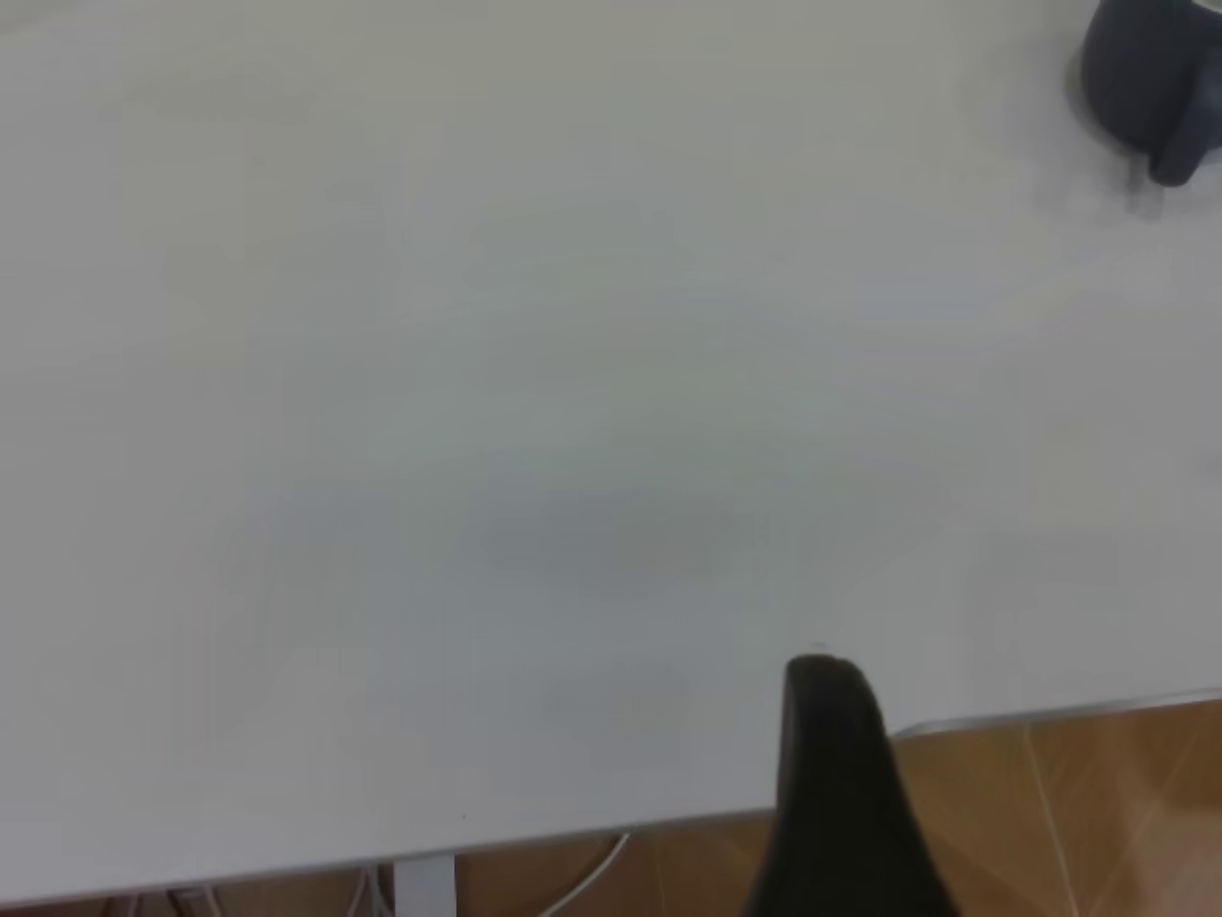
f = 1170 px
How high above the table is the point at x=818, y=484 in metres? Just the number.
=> 0.000
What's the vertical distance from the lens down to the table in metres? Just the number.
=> 0.444
